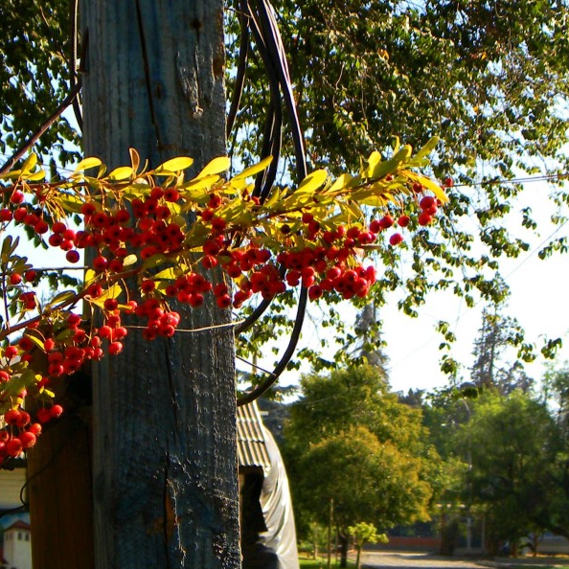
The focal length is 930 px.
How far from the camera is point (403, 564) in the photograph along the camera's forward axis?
3879cm

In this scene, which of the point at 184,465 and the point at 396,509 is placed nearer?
the point at 184,465

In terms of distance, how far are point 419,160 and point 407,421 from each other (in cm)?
3352

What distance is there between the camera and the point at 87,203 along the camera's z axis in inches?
62.1

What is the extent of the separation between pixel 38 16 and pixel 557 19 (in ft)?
14.5

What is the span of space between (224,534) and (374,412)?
31.8 meters

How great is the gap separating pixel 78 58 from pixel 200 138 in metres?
0.49

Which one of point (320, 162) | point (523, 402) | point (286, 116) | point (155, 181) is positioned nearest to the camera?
point (155, 181)

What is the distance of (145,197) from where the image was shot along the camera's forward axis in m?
1.51

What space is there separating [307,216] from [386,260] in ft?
22.9

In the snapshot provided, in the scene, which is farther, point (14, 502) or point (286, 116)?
point (14, 502)

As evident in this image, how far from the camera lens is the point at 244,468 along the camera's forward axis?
57.8 ft

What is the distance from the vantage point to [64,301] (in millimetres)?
1592

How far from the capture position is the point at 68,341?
154cm

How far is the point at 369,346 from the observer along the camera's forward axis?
370 inches

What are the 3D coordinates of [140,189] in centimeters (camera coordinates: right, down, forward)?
(-24, -16, 152)

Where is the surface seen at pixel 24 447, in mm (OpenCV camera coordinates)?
(-409, 257, 1437)

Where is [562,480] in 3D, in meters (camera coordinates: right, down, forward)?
(12.06, 8.51, 40.42)

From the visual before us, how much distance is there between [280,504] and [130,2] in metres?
17.6

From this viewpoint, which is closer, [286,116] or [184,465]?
[184,465]

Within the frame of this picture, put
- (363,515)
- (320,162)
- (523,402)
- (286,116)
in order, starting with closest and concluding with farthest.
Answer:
(286,116), (320,162), (363,515), (523,402)

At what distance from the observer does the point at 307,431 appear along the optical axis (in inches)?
1206

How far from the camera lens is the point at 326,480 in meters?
29.3
